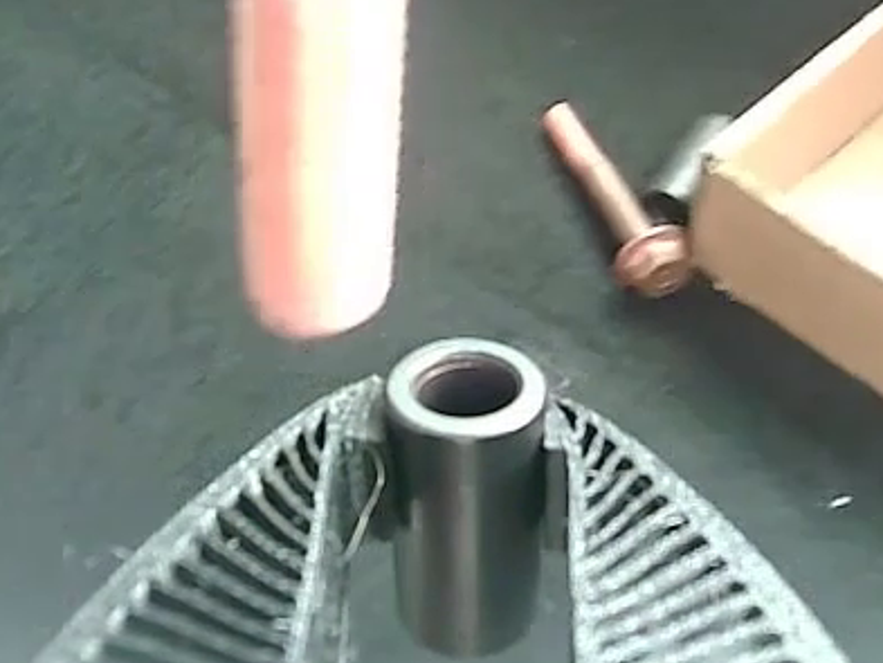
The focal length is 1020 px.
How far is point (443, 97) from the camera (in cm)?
33.7
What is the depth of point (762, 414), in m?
0.27
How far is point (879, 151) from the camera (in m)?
0.31
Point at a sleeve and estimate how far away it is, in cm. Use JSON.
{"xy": [461, 518], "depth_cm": 12.1}
